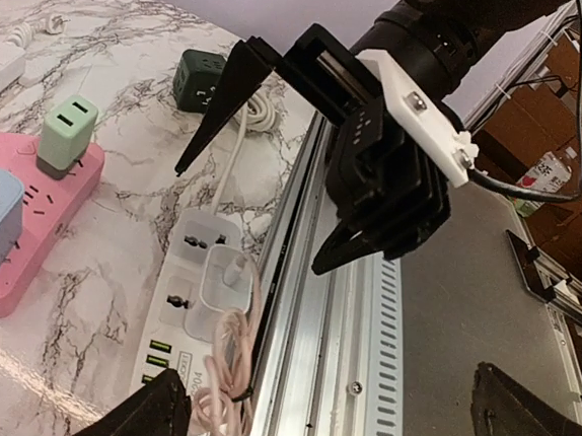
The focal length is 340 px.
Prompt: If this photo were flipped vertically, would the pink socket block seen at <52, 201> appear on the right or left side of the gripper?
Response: left

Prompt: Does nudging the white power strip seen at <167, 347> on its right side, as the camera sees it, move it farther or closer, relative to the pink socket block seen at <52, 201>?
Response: closer

